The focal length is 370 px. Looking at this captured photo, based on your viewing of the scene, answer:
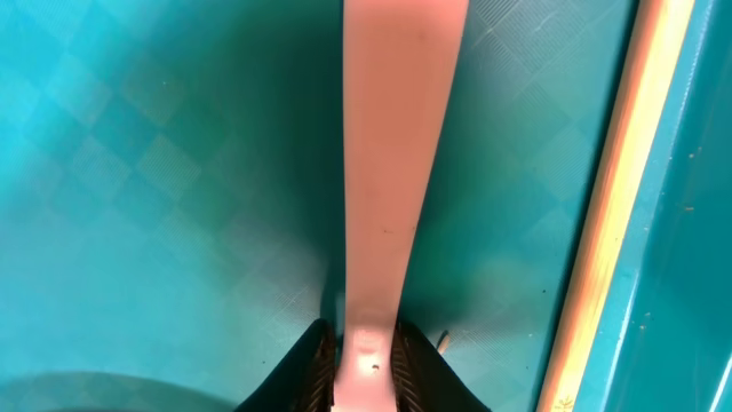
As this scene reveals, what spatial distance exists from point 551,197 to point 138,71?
95mm

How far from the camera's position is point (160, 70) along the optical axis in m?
0.081

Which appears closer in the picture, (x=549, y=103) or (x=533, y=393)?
(x=549, y=103)

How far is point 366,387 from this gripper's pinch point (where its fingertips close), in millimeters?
13

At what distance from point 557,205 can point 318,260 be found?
0.186 ft

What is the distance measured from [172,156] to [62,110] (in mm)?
28

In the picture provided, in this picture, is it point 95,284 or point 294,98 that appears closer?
point 294,98

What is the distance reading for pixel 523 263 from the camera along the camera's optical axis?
0.286 ft

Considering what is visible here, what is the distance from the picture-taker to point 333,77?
0.077 m

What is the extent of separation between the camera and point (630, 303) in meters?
0.088

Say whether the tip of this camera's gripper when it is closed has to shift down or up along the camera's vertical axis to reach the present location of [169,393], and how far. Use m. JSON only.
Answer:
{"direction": "down", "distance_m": 0.023}

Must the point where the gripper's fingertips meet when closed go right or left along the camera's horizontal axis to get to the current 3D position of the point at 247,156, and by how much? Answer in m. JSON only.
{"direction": "left", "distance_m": 0.026}

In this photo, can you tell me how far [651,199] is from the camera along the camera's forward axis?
7.9 centimetres

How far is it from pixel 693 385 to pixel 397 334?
65 mm

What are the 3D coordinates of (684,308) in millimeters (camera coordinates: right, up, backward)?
(70, -22, -79)

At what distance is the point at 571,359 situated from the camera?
0.300ft

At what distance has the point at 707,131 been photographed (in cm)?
7.1

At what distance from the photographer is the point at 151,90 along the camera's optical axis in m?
0.082

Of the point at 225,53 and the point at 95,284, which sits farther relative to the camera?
the point at 95,284

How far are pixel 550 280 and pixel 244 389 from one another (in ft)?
0.295

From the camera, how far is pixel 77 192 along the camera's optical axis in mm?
93

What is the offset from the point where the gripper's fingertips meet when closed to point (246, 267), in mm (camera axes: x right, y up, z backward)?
(-30, 19, 0)

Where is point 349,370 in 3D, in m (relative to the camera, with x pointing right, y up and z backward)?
(-0.003, -0.042, -0.094)

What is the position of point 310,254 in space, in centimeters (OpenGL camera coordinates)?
(-1.3, -1.2, -9.2)

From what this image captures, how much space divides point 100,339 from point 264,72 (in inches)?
3.65
